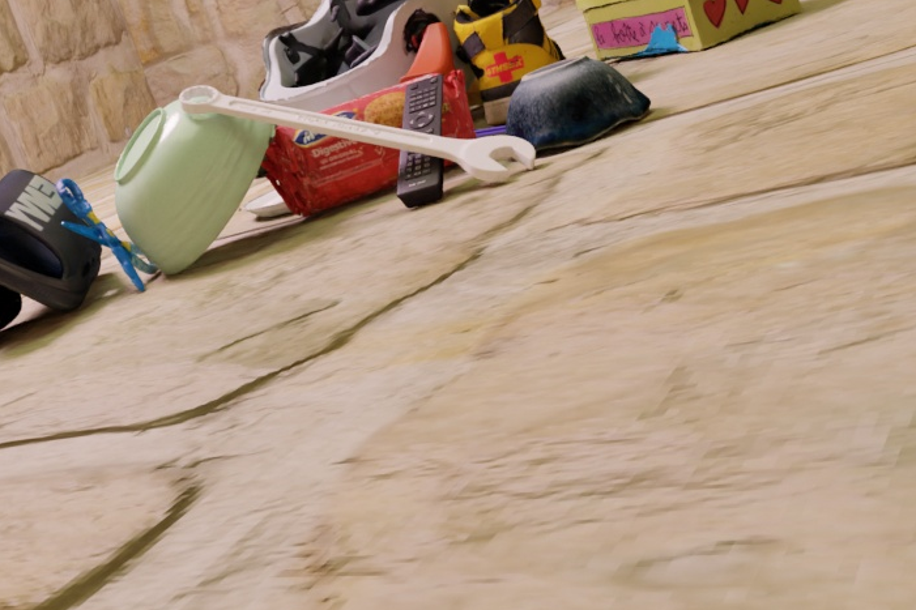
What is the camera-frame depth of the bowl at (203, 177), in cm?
93.5
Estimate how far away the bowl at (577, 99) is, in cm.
87.5
